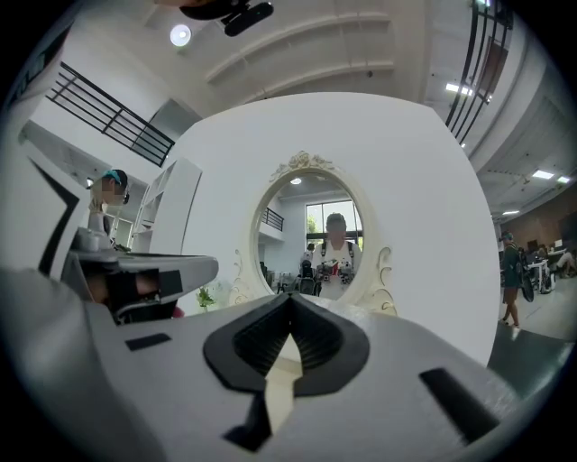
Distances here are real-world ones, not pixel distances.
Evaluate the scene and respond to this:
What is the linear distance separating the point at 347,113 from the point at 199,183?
1214 millimetres

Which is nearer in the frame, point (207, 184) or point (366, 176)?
point (366, 176)

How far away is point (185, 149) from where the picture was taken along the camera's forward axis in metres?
1.58

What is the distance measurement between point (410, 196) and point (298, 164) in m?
0.48

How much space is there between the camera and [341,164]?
0.54 meters

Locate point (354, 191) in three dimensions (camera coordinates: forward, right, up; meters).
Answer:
(0.456, 0.233, 0.124)

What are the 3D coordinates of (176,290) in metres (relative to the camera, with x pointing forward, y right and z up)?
(0.076, -0.083, -0.047)

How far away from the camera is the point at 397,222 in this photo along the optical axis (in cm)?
40.2

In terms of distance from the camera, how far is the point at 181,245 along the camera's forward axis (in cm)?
87.9

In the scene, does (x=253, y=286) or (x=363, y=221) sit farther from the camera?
(x=253, y=286)

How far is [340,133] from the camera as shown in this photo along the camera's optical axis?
600 mm

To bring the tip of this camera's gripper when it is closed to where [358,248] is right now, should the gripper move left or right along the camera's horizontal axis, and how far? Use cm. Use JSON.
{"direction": "right", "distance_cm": 24.4}

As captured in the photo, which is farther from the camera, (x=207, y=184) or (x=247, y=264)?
(x=207, y=184)

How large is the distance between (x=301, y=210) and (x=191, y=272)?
542 mm

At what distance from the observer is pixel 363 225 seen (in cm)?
42.1

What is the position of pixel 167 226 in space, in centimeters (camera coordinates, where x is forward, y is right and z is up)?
(78.5, -89.4, -0.7)

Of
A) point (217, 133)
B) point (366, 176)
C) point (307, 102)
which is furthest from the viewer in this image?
point (217, 133)

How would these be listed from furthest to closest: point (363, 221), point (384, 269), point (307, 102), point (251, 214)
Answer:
point (307, 102), point (251, 214), point (363, 221), point (384, 269)

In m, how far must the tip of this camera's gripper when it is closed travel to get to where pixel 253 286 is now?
0.48

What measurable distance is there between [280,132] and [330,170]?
51.2cm

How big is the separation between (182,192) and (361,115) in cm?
135.7

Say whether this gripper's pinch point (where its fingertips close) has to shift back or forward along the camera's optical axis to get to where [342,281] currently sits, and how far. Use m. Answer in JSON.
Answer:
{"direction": "forward", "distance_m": 0.326}

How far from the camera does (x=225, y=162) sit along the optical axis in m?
0.92

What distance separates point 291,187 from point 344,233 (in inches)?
13.05

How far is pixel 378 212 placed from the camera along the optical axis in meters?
0.43

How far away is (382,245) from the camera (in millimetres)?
380

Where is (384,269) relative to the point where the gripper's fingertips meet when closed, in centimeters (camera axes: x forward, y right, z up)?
(25.6, 30.1, -8.2)
